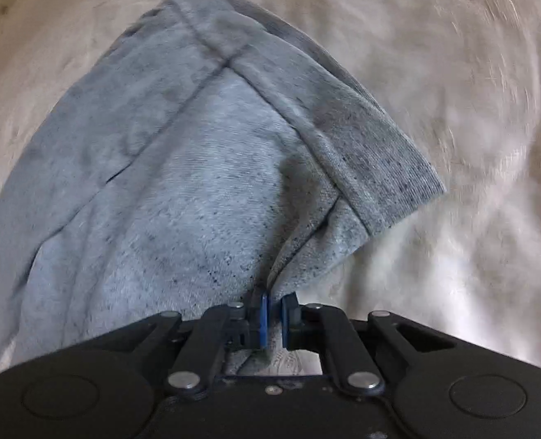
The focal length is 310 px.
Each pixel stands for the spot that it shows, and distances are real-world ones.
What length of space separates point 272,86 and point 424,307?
0.160m

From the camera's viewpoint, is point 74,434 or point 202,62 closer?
point 74,434

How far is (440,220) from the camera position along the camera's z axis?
0.145m

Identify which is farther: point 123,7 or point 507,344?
point 123,7

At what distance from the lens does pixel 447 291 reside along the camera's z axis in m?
0.136

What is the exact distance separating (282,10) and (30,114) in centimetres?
44.5

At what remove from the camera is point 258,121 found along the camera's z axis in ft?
0.595

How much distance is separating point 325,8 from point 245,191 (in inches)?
6.87

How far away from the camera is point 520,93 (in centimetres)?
13.8

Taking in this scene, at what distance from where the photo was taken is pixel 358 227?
13.3 centimetres

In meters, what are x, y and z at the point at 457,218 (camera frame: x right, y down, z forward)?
(0.100, -0.002, 0.142)

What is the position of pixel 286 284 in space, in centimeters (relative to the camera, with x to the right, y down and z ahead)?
(0.7, 2.8, 13.1)

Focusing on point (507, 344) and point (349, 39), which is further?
point (349, 39)

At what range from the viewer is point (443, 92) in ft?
0.521

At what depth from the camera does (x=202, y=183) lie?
0.575 feet

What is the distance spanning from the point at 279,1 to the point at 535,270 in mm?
290

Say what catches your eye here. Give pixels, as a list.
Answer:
- pants [168,178]
- waistband [369,153]

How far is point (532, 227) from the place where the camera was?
0.125 metres
